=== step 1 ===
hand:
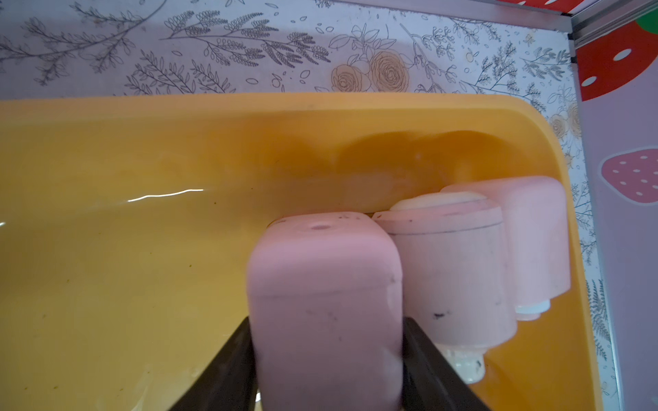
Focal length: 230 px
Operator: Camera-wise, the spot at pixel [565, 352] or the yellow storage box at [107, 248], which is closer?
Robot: Closer: the yellow storage box at [107, 248]
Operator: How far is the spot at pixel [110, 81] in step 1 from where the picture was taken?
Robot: Close to 5 in.
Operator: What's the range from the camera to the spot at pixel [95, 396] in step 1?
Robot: Somewhere near 5 in.
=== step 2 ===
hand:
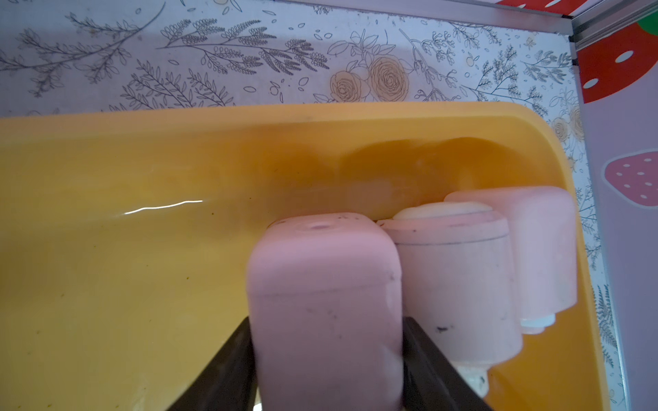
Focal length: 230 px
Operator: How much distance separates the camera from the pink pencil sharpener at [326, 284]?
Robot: Close to 3 in.
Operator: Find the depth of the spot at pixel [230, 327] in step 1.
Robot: I'd estimate 6 in.
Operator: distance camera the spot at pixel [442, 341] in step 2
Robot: Roughly 4 in from the viewpoint.
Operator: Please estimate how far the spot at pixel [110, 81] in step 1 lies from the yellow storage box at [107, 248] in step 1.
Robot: About 4 in.
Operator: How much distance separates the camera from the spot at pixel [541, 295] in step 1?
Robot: I'd say 5 in.
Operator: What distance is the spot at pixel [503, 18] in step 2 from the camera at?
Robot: 10 in.
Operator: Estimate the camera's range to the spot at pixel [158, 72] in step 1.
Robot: That's 6 in.
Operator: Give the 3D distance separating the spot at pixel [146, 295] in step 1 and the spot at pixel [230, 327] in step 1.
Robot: It's about 2 in.
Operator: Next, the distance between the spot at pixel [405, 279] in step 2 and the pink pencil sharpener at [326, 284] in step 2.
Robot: I'd say 2 in.
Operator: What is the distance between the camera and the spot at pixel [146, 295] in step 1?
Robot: About 5 in from the camera.
